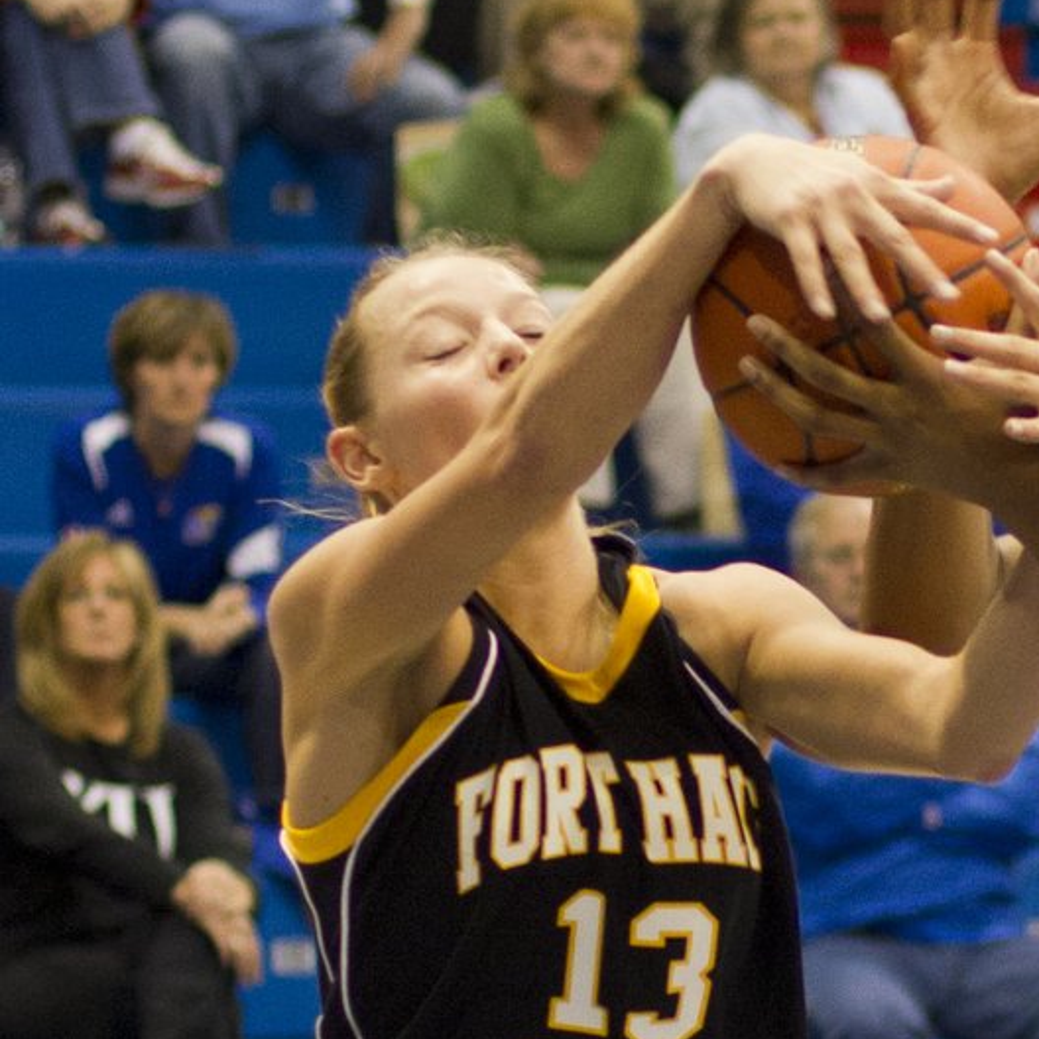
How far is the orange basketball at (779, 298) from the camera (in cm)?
621.9
